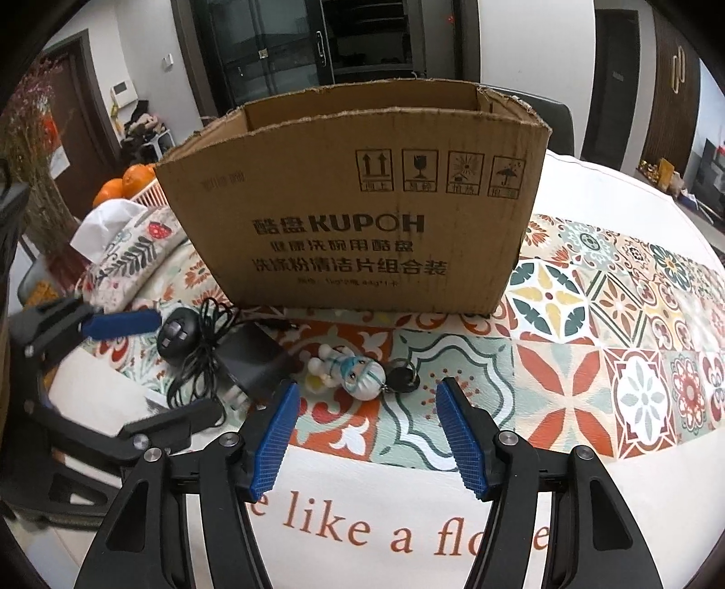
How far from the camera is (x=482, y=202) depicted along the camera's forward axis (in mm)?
128

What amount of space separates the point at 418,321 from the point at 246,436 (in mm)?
157

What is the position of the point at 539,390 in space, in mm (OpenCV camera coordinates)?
(121, 55, 164)

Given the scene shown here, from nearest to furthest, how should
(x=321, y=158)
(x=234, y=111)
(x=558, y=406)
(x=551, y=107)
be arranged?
1. (x=321, y=158)
2. (x=558, y=406)
3. (x=234, y=111)
4. (x=551, y=107)

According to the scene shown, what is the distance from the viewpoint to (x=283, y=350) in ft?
0.589

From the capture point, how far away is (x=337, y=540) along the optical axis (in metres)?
0.123

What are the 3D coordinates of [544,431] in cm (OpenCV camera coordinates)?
(11.8, 7.9, 14.6)

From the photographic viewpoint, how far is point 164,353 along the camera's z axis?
19.1 centimetres

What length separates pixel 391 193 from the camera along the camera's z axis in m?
0.132

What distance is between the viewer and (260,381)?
0.163 m

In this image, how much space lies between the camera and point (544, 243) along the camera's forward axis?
0.829ft

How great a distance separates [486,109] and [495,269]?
0.458 feet

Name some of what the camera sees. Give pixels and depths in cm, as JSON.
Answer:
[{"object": "cardboard box", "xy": [363, 227], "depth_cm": 15.2}, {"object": "figurine keychain", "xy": [349, 372], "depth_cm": 16.5}]

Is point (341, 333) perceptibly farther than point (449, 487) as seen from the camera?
Yes

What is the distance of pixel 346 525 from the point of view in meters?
0.129

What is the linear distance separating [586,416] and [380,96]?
308 millimetres

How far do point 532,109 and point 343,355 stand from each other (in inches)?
7.56
